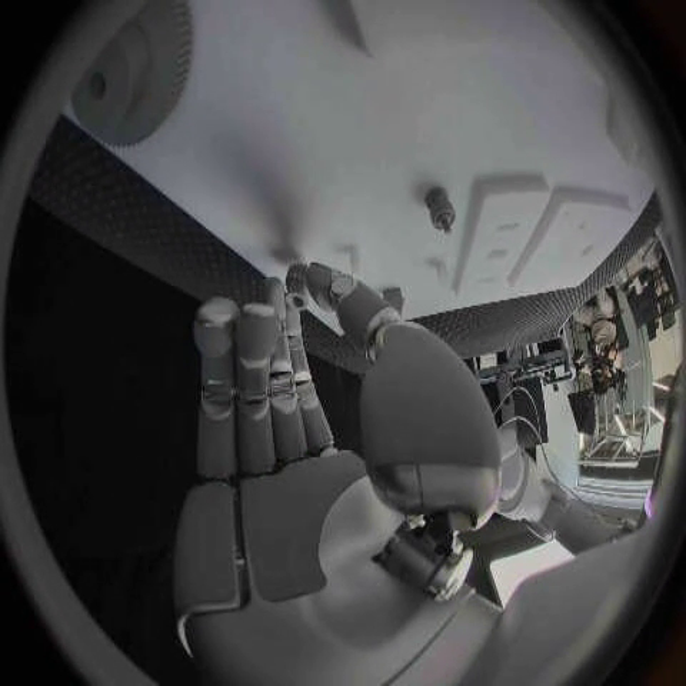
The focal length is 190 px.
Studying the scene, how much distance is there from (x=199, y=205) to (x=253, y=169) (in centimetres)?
4.1

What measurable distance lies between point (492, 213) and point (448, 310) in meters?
0.156

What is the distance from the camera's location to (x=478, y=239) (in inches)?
4.27

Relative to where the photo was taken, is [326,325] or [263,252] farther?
[326,325]

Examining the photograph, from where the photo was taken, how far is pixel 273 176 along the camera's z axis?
0.264ft

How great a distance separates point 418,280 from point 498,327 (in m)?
0.268

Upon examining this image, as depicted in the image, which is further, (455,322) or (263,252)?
(455,322)

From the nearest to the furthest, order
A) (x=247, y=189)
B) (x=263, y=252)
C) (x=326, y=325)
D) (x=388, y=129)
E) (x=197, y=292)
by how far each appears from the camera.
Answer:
(x=388, y=129) → (x=247, y=189) → (x=263, y=252) → (x=197, y=292) → (x=326, y=325)

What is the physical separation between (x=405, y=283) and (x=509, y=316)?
239 mm

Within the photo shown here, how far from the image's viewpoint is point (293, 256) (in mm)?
137

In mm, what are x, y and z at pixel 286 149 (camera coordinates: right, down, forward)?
(-23, -71, 69)

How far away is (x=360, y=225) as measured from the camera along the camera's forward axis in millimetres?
114

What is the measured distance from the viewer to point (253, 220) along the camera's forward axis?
0.340 ft

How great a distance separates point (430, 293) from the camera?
0.633 ft

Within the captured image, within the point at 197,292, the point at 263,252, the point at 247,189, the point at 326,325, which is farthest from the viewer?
the point at 326,325

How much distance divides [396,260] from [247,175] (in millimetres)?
116

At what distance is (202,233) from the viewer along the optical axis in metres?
0.105

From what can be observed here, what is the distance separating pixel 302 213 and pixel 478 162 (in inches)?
3.95

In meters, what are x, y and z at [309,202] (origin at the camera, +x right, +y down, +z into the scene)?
(-0.016, -0.064, 0.097)

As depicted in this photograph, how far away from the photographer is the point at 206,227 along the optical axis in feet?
0.330

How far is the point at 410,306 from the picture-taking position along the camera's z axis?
0.726 ft

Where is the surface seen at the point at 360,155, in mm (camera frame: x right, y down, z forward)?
(11, -71, 74)

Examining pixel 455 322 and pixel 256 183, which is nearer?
pixel 256 183
